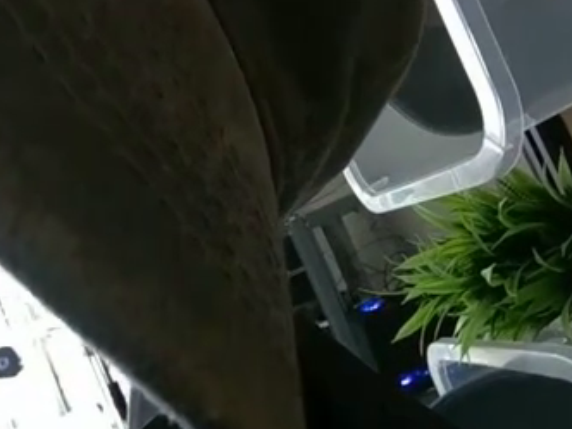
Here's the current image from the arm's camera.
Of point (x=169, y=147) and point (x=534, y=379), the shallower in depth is point (x=169, y=147).
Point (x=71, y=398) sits 317.7 cm from the camera.
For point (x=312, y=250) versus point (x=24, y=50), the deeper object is point (x=312, y=250).
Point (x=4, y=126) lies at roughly 5.9 cm from the camera.
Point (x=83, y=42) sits 6.5 cm from the camera.
